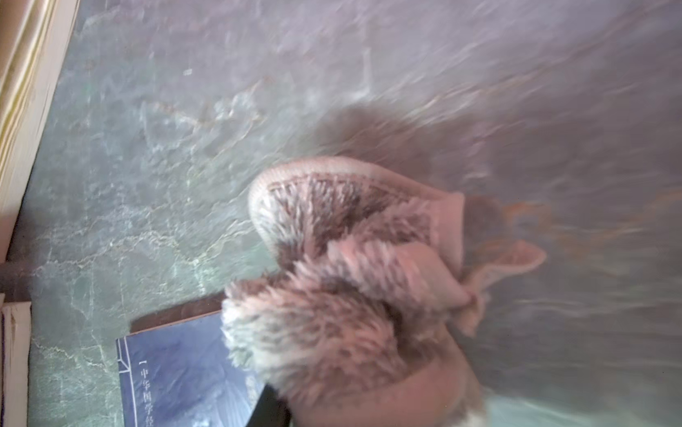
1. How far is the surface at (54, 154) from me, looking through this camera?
7.3 in
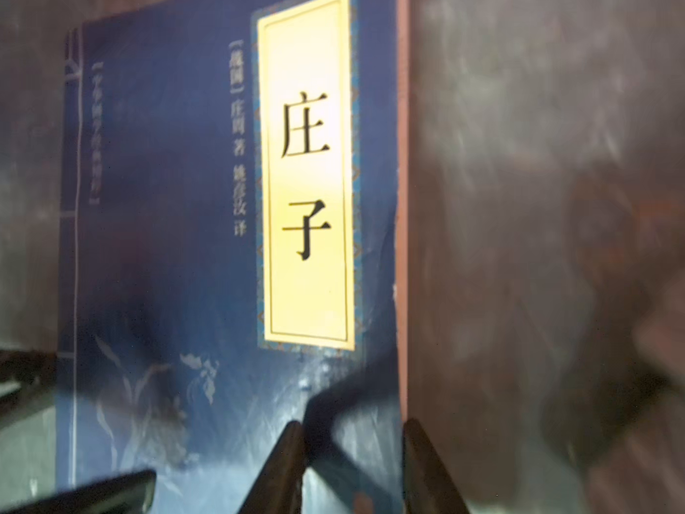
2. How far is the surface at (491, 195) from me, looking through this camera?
4.0 in
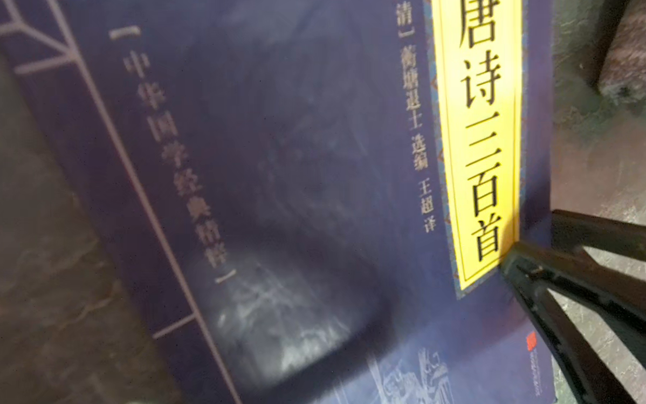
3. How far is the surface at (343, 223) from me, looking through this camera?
3.7 in
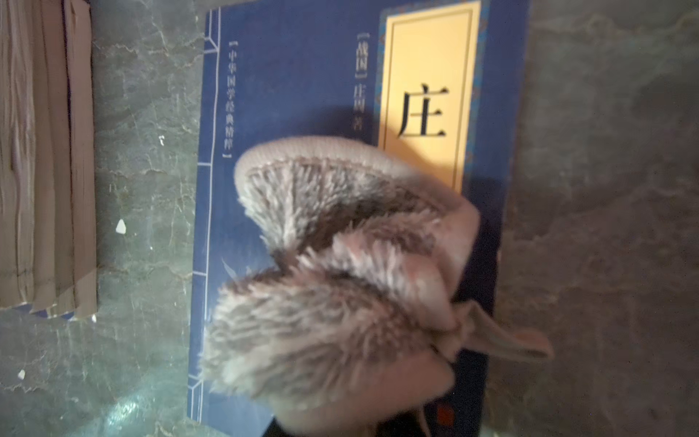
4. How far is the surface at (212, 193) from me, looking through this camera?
4.8 in
